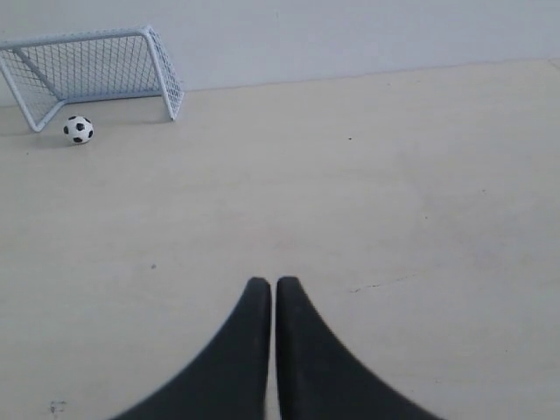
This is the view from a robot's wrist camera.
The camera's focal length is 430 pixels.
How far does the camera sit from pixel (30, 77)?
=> 60.6 centimetres
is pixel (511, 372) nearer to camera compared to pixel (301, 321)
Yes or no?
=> No
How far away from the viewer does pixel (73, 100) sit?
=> 65.7 centimetres
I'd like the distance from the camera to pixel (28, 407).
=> 29.8 centimetres
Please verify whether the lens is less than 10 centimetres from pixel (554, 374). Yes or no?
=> No
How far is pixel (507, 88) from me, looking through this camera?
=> 56.8 centimetres
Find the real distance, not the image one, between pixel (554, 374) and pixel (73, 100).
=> 66.7 centimetres
